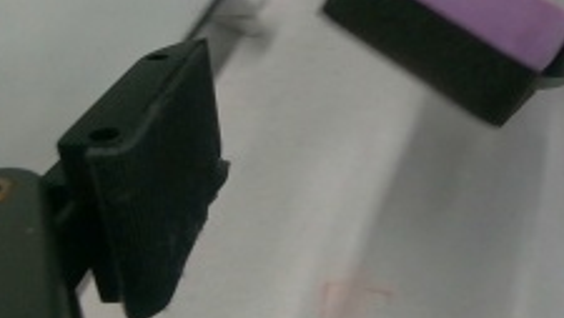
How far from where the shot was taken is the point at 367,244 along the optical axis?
20.2 centimetres

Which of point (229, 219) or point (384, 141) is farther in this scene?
point (384, 141)

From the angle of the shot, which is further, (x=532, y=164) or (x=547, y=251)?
(x=532, y=164)

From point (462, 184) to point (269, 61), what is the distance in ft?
0.326

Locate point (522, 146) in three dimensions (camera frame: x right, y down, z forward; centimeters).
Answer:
(10.6, -0.5, 22.7)

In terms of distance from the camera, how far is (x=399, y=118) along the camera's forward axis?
9.11 inches

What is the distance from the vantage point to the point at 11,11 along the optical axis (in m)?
0.167

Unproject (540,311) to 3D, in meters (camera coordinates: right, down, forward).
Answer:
(0.095, 0.057, 0.190)

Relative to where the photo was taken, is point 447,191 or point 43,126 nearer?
point 43,126

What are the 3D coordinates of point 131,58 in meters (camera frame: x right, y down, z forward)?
(-0.050, -0.034, 0.193)

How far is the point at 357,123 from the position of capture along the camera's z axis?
229mm

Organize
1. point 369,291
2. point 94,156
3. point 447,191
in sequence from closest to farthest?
point 94,156 < point 369,291 < point 447,191

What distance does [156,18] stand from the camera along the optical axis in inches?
7.90

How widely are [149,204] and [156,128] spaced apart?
1.1cm

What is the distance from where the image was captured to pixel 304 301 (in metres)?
0.191

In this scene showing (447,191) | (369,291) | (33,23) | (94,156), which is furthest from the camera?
(447,191)

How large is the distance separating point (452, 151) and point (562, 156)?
0.052 metres

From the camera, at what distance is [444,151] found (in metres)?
0.224

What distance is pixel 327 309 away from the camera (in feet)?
0.623

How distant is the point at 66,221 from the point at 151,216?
11mm

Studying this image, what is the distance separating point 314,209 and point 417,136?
5.6 centimetres

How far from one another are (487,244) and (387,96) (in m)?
0.077

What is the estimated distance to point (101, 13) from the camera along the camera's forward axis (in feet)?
0.610
